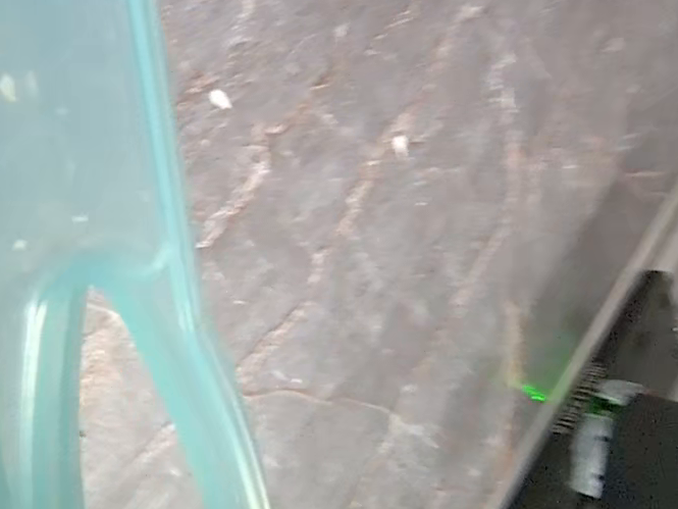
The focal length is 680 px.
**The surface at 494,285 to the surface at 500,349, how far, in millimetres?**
26 millimetres

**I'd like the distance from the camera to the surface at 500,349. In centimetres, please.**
30.0 centimetres

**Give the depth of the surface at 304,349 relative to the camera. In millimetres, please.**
218 millimetres

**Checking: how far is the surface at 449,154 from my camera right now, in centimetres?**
26.6 centimetres

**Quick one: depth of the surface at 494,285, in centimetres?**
29.5 centimetres

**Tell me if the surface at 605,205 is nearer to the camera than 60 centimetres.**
Yep

